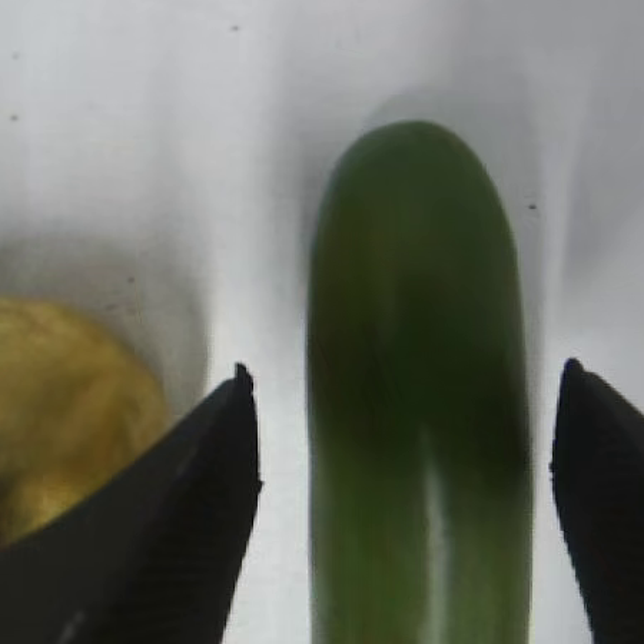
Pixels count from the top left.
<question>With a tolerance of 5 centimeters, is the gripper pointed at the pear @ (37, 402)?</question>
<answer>No.</answer>
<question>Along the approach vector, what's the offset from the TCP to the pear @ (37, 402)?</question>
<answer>5 millimeters.</answer>
